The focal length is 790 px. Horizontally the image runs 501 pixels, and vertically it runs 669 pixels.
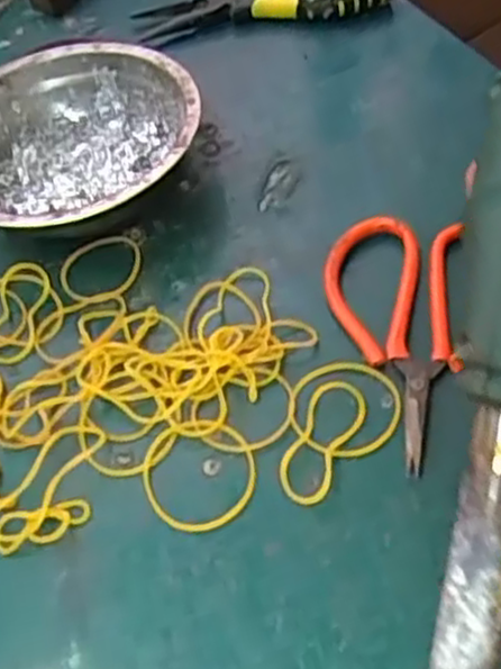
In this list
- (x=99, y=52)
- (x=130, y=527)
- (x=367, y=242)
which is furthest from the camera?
(x=99, y=52)

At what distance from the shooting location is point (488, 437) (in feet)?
0.645

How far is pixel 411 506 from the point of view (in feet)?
0.929

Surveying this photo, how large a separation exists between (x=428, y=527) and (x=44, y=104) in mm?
281

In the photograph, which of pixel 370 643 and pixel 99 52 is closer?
pixel 370 643

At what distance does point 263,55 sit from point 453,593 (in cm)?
32.6

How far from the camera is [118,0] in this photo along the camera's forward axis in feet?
1.619

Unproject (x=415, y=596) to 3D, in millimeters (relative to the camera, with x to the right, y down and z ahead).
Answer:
(54, 85, 268)

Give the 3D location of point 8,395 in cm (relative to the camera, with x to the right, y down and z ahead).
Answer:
(-9.7, 2.3, 33.0)

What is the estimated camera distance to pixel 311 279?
349mm

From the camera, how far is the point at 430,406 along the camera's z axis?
30.2 centimetres

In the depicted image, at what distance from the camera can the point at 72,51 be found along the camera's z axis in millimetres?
399

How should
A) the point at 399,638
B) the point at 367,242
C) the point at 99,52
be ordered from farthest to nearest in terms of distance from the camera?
the point at 99,52, the point at 367,242, the point at 399,638

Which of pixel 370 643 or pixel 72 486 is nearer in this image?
pixel 370 643

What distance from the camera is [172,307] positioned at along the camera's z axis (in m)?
0.355

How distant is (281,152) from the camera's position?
392 millimetres

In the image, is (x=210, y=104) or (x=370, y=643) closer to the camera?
(x=370, y=643)

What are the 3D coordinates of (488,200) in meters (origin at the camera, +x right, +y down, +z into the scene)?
(0.060, -0.034, 0.195)

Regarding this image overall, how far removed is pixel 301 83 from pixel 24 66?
0.473 ft

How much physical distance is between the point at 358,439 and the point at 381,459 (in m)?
0.011

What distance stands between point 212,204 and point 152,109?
62 mm

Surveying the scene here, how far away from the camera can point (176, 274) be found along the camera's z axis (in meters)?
0.361

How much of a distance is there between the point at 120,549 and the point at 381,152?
0.725 feet
